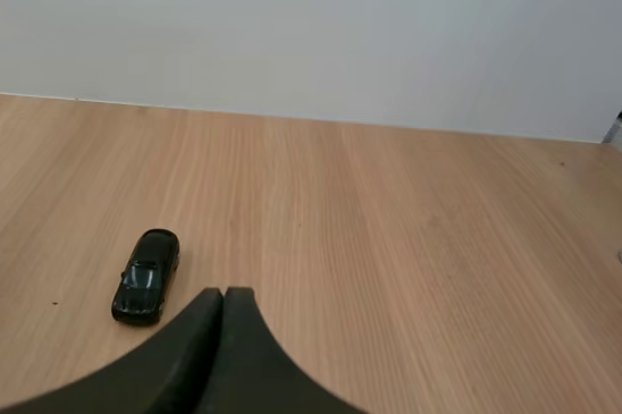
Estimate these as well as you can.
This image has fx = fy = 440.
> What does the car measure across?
about 27 millimetres
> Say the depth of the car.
about 260 millimetres
